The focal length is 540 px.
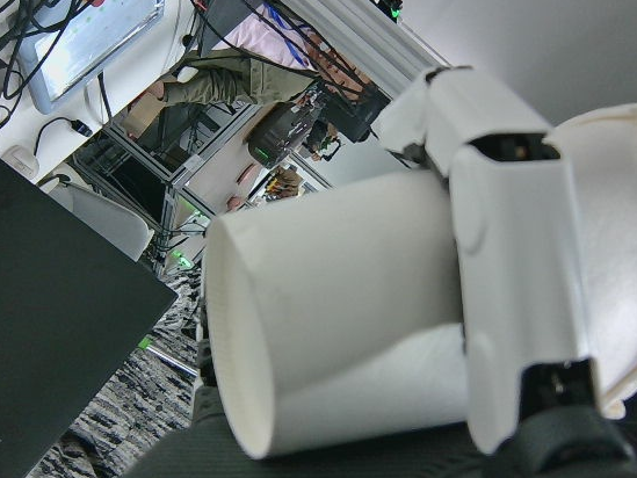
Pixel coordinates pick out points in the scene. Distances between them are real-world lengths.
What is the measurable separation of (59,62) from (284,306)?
0.835m

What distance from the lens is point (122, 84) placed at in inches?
42.76

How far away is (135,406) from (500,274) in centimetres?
111.0

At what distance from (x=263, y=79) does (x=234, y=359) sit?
71.30 inches

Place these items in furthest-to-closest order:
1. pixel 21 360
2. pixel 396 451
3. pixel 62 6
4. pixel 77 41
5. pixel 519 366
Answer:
pixel 77 41, pixel 62 6, pixel 21 360, pixel 396 451, pixel 519 366

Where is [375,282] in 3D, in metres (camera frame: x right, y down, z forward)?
(0.011, 0.008, 0.103)

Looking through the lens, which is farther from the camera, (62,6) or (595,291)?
(62,6)

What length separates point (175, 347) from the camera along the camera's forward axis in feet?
3.764

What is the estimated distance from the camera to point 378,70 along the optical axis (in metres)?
0.587

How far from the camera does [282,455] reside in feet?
0.351

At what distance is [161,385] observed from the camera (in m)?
1.107

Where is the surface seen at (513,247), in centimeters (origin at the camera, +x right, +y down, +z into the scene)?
(3.1, 0.1, 8.4)

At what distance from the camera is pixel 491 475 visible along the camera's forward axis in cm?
8.4

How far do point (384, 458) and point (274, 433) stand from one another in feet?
0.080

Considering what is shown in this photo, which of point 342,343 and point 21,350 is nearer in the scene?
point 342,343

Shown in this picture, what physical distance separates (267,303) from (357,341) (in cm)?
1.8

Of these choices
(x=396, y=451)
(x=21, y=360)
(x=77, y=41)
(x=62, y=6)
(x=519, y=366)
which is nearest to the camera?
(x=519, y=366)

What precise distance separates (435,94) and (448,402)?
0.203 ft

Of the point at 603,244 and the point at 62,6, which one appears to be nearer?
the point at 603,244

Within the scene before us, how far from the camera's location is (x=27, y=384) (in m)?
0.546

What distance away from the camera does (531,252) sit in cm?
8.4

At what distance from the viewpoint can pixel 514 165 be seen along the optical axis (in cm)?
8.6

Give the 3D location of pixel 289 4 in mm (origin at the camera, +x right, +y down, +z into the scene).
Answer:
(-31, -249, 574)
